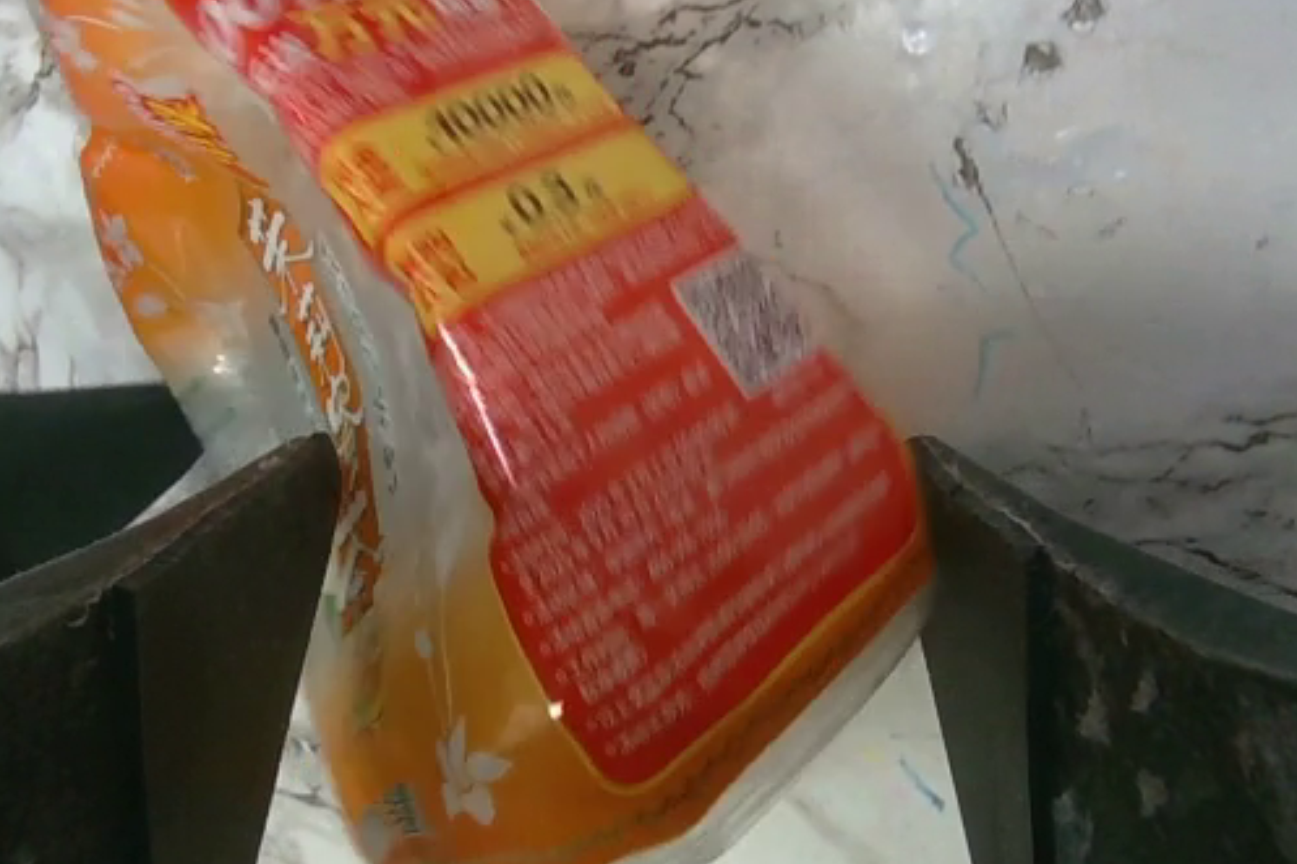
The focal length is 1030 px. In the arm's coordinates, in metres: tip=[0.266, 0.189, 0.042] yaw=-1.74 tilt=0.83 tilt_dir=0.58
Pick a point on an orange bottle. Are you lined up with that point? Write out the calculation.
Orange bottle: pixel (635, 565)
Where the gripper would land if lowered straight down: (612, 465)
Offset right in the picture ≈ 0.030 m
Offset up in the picture ≈ 0.009 m (as if seen from straight overhead; perspective puts the point's pixel below the landing spot)
Picture right, in the arm's axes = (cos(yaw), sin(yaw)) = (cos(-1.74), sin(-1.74)) = (-0.168, -0.986)
Picture up, in the arm's axes = (-sin(yaw), cos(yaw)) = (0.986, -0.168)
Move = offset right × picture right + offset up × picture up = 0.030 × (-0.168, -0.986) + 0.009 × (0.986, -0.168) = (0.004, -0.031) m
Target = tip + move = (0.266, 0.189) + (0.004, -0.031) = (0.270, 0.158) m
Length of the move = √(0.004² + (-0.031)²) = 0.031 m
Lined up (within 0.02 m)? 0.031 ≥ 0.02, so no
